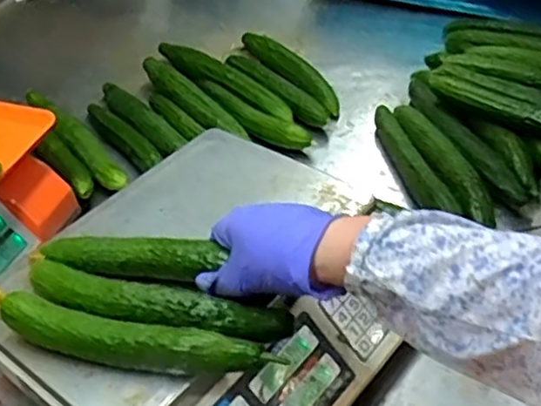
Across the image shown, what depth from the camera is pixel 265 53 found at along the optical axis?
1024 mm

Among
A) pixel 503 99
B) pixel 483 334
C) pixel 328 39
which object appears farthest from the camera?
pixel 328 39

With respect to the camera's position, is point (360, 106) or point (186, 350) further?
point (360, 106)

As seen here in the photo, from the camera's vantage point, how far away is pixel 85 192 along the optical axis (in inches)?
32.11

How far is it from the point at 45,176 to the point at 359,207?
371mm

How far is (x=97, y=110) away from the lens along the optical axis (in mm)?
961

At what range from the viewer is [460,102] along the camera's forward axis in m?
0.851

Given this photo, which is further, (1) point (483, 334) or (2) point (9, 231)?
(2) point (9, 231)

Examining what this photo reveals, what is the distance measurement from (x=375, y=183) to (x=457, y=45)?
0.301m

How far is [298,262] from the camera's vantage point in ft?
1.508

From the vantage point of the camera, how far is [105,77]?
105.1 centimetres

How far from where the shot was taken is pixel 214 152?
2.403ft

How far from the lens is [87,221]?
0.661m

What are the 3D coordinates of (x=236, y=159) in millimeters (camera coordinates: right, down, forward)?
(-36, -46, 718)

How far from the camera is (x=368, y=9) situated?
1165 mm

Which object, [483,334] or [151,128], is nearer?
[483,334]

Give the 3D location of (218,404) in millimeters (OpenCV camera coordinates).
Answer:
(-41, 159, 528)

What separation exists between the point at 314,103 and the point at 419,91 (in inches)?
5.88

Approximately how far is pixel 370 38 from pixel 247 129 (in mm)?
310

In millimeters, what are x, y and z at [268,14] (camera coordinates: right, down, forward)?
(-3, -333, 1184)

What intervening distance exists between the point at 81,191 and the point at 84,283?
295 millimetres

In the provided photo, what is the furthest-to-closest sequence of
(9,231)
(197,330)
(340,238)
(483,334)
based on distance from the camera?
1. (9,231)
2. (197,330)
3. (340,238)
4. (483,334)

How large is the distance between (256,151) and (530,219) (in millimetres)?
324
